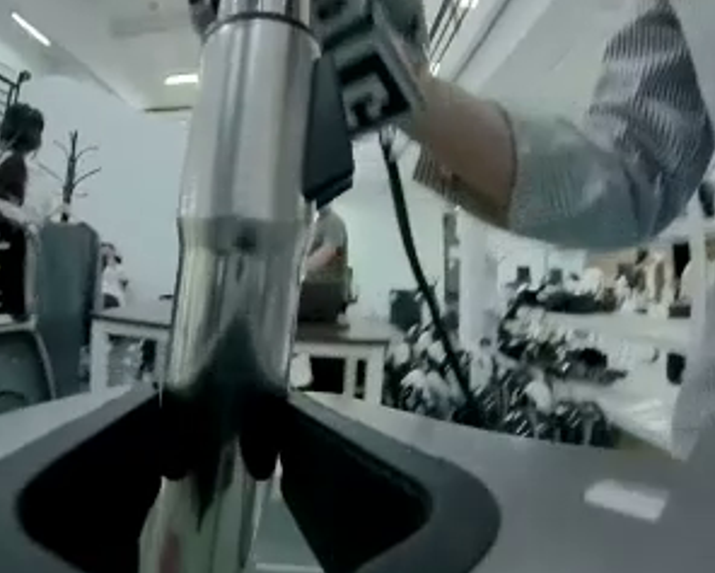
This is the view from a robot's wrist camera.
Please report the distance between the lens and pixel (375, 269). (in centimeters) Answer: The depth is 695.6 cm.
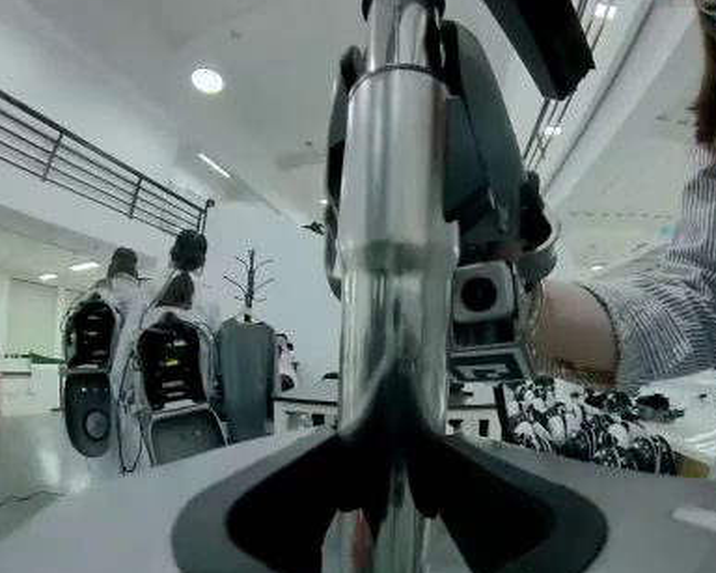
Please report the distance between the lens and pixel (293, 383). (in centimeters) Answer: The depth is 396.1 cm.
